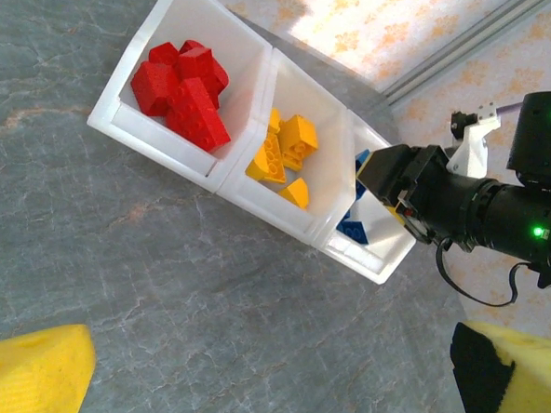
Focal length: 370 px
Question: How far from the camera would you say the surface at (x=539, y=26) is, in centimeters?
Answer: 63.8 centimeters.

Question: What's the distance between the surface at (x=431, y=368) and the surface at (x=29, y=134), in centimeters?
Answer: 52.8 centimeters.

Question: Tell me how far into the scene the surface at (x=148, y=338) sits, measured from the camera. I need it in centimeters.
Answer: 27.0 centimeters.

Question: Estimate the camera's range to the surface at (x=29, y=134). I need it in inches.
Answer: 10.7 inches.

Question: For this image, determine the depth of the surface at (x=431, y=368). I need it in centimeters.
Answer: 49.1 centimeters.

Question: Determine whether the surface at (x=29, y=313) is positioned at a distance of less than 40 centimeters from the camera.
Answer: Yes.

